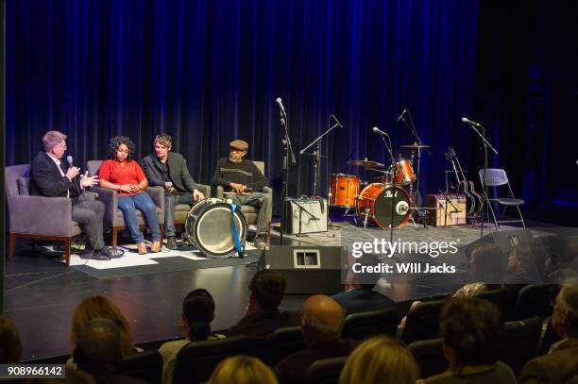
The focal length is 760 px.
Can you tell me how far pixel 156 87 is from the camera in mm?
8625

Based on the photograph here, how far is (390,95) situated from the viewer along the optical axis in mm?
10664

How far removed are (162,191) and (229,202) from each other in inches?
30.7

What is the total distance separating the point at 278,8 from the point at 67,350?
20.9 feet

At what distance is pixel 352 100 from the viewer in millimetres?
10312

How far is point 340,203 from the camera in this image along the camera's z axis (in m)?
9.45

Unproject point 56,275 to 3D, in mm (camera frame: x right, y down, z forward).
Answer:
(-1863, 673, 6105)

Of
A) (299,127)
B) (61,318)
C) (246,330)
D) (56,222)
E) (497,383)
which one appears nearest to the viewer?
(497,383)

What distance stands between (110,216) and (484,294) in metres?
3.92

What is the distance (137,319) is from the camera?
4895 mm

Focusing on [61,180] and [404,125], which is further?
[404,125]

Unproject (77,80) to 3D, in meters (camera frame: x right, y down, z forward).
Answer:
(-2.22, -1.17, 8.02)

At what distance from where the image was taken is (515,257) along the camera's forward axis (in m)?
4.99

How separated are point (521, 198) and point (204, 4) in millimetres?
5571

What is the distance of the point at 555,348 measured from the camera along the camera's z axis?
3000mm

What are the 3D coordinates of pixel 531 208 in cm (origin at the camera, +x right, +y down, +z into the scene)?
(353, 25, 1110)

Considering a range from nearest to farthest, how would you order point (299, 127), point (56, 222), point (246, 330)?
point (246, 330)
point (56, 222)
point (299, 127)

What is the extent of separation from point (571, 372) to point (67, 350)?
263 centimetres

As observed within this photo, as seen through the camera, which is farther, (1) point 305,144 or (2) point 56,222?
(1) point 305,144

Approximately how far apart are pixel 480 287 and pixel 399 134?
22.0 ft

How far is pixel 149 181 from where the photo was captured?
7.66 m

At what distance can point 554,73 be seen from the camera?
10.8 metres
